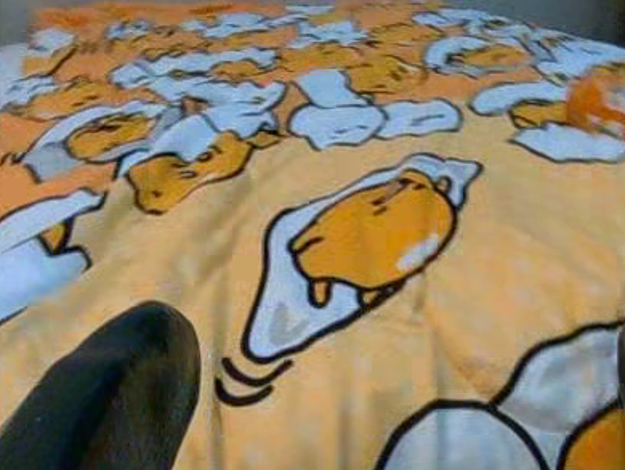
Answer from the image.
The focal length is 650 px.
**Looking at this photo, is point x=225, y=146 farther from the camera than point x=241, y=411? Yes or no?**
yes

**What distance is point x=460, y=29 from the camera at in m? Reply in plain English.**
It's roughly 1.030 m from the lens.

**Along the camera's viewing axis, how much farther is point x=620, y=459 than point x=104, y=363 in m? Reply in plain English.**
0.251 m, approximately.

